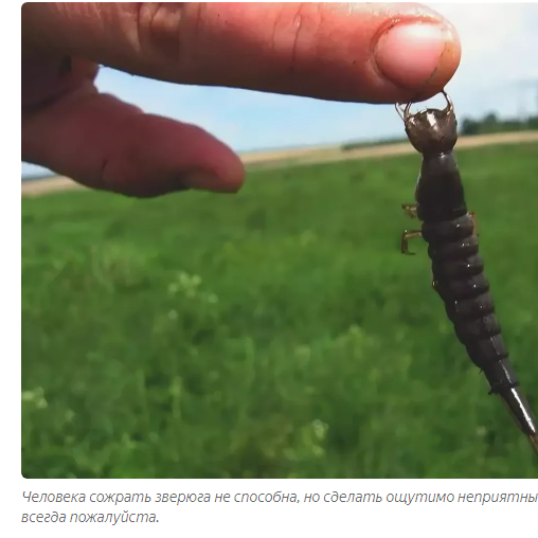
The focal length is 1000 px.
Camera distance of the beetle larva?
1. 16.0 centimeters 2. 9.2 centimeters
1
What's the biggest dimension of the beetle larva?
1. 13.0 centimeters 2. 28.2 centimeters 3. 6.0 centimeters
3
